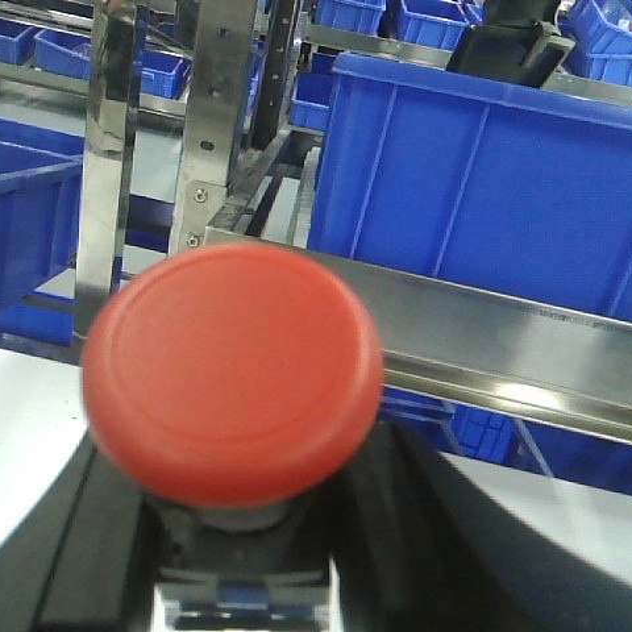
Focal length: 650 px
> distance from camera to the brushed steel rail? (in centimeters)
50.7cm.
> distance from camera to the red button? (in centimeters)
7.6cm.
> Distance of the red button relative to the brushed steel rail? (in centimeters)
48.9cm.
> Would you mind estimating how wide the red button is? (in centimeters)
3.6cm.
